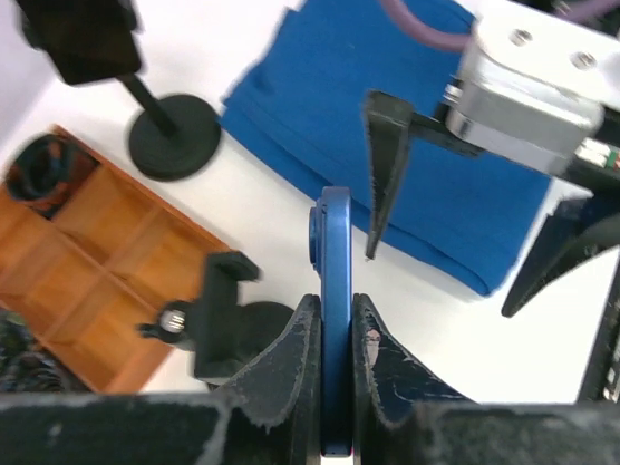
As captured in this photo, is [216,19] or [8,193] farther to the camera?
[216,19]

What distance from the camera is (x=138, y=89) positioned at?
1.601 feet

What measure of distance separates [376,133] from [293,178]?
29.8 cm

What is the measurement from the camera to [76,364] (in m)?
0.461

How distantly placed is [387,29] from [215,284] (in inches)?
15.21

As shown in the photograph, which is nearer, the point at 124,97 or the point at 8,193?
the point at 8,193

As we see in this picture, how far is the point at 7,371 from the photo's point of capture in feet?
1.444

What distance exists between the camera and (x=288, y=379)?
0.081 metres

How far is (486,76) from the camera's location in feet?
0.471

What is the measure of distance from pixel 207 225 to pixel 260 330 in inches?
5.46

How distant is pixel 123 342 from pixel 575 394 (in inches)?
17.24

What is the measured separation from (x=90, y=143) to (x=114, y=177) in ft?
0.296

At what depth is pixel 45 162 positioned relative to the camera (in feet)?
1.697

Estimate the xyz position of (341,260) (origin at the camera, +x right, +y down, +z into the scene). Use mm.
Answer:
(8, 7, 119)

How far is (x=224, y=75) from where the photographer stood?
0.604m

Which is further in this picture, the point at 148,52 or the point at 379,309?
the point at 148,52

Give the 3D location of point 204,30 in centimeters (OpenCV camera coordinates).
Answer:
(-13.5, -26.0, 63.5)

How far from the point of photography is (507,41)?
5.76 inches

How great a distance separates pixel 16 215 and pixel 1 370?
0.199m

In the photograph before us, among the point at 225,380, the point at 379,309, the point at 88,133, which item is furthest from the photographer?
the point at 88,133

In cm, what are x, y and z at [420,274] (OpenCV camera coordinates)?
(11.2, 4.3, 47.6)

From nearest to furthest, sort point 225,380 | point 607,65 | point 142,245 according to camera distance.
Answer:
point 607,65 < point 225,380 < point 142,245

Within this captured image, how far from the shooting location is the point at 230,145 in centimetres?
56.6
